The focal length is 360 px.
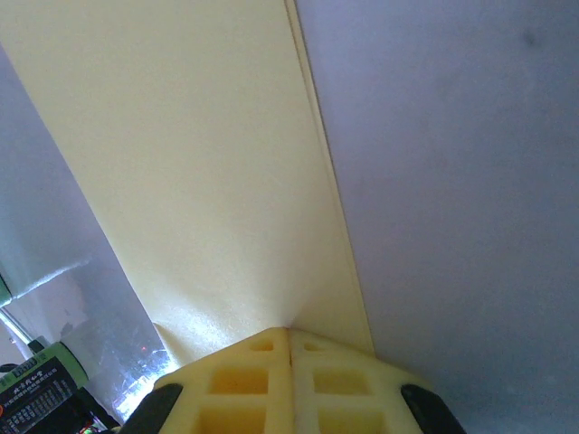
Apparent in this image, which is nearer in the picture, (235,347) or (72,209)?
(235,347)

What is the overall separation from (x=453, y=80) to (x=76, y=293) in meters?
0.227

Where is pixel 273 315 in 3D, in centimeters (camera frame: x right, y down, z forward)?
(-0.4, 2.5, 9.1)

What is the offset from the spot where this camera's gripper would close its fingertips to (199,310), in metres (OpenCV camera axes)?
(-0.030, -0.003, 0.021)

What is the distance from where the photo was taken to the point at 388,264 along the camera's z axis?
0.062m

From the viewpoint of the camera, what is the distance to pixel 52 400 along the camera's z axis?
1.005ft

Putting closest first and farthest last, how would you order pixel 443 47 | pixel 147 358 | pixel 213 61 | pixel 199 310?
pixel 443 47
pixel 213 61
pixel 199 310
pixel 147 358

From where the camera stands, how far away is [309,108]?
56mm

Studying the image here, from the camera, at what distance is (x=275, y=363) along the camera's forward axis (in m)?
0.071

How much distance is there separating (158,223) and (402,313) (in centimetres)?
7.3

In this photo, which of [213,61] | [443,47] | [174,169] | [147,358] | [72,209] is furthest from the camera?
[147,358]

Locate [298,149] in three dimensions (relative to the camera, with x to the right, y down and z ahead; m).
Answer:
(0.002, -0.012, 0.061)

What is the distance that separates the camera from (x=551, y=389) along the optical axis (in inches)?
2.16

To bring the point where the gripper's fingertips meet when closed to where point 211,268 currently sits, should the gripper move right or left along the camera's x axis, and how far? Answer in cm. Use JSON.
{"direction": "left", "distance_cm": 2.3}

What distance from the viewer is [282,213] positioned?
7.1cm

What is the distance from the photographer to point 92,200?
0.126 meters

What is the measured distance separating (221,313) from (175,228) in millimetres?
29

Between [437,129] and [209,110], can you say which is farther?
[209,110]

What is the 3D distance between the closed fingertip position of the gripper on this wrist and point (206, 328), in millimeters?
37

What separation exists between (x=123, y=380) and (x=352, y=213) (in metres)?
0.247

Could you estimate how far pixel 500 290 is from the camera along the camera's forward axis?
0.052m

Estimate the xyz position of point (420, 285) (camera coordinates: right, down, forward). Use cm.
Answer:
(2.3, 1.2, 6.0)

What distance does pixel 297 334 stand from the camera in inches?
3.31

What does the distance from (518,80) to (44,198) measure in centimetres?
18.1

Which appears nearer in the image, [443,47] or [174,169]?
[443,47]

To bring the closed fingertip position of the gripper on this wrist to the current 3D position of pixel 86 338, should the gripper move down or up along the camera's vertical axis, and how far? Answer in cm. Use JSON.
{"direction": "down", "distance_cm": 5.4}

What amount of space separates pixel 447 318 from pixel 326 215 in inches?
1.07
